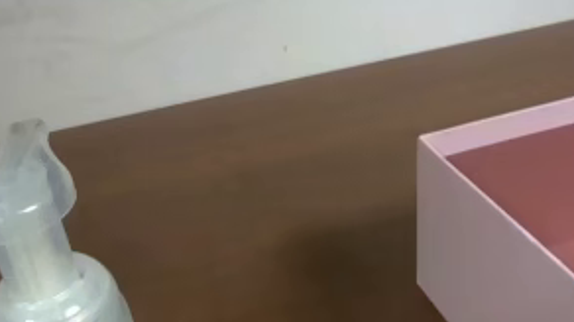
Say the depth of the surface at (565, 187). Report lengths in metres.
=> I'd say 0.360 metres.
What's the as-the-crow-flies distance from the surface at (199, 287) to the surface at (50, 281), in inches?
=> It's about 8.5 inches.
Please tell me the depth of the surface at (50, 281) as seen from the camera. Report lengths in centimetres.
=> Close to 16.9 centimetres.
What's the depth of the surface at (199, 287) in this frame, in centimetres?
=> It's about 38.1 centimetres away.
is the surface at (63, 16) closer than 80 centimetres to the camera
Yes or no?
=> Yes.
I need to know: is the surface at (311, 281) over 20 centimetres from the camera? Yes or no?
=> Yes.
